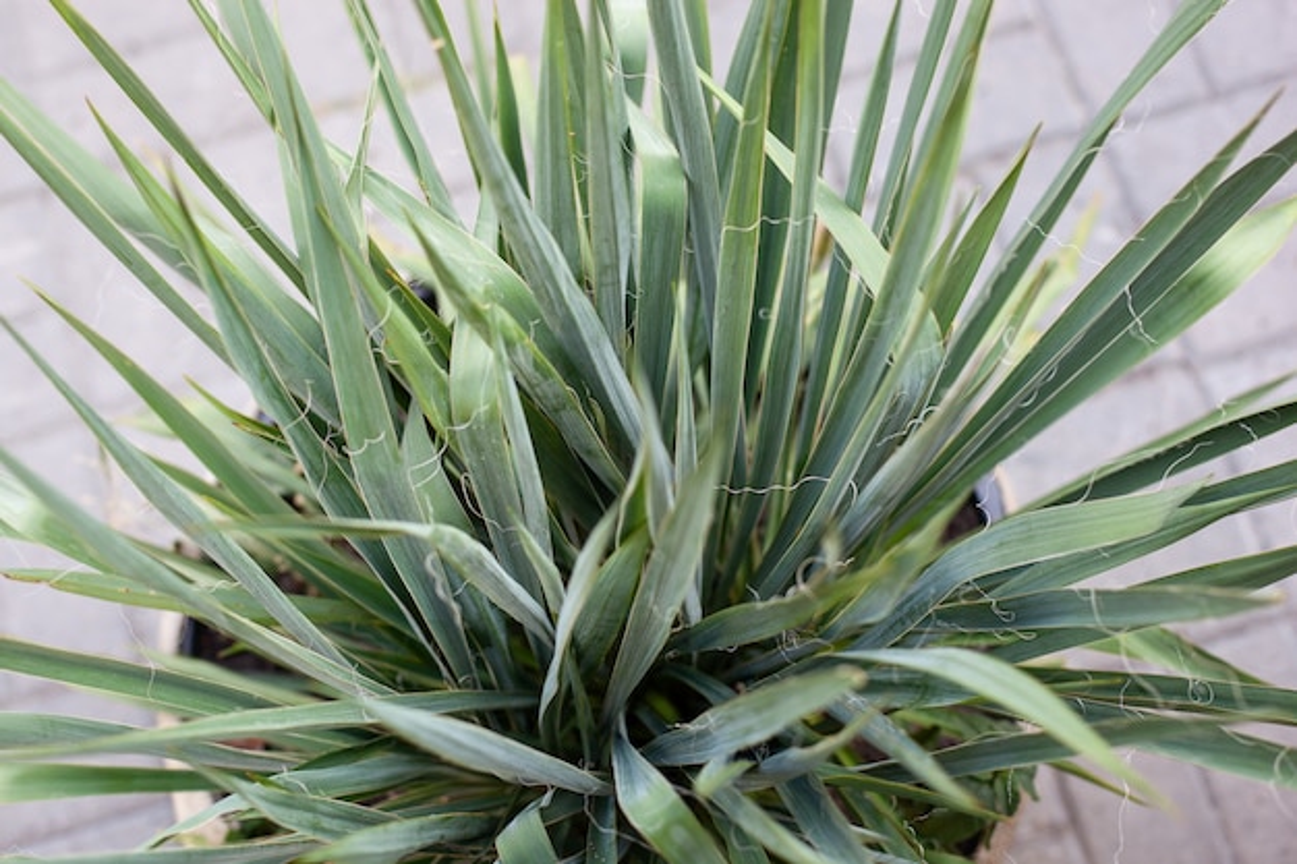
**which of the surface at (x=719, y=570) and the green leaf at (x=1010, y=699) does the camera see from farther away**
surface at (x=719, y=570)

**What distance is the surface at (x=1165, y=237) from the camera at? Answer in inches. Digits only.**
51.6

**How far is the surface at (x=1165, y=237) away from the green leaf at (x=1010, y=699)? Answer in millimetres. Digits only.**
361

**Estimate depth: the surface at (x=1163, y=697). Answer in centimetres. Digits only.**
134.1

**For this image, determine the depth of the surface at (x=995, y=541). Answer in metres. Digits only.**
1.271

